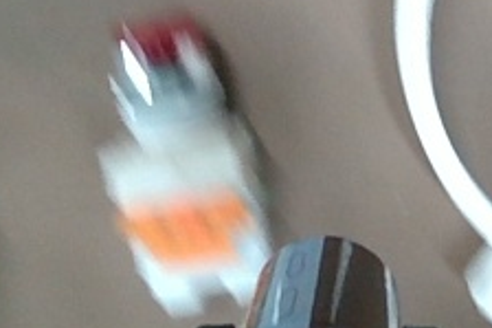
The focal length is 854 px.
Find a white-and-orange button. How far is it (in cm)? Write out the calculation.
Pixel: (181, 170)
Opposite edges: (145, 26), (218, 293)
Apparent span = √((218 − 145)² + (293 − 26)²) = 277 px
Physical span ≈ 7.8 cm
Distance = focal length × physical span / apparent span = 854 × 7.8 / 277 = 24.0 cm
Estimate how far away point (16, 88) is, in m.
0.258
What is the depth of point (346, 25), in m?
0.253
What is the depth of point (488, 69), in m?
0.254
